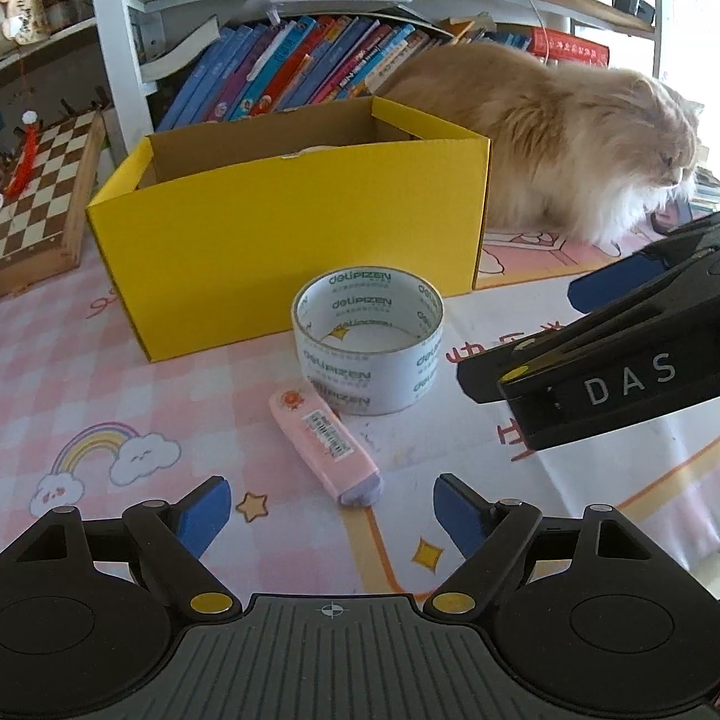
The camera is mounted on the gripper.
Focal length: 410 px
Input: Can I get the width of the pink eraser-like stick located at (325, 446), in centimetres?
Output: About 2.5 cm.
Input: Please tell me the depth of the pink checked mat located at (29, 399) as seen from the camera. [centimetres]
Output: About 24.8 cm.
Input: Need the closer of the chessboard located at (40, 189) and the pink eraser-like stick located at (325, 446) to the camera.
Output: The pink eraser-like stick.
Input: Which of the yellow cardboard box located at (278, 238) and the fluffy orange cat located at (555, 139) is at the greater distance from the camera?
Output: The fluffy orange cat.
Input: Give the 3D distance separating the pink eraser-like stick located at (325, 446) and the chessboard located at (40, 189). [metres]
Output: About 0.483 m.
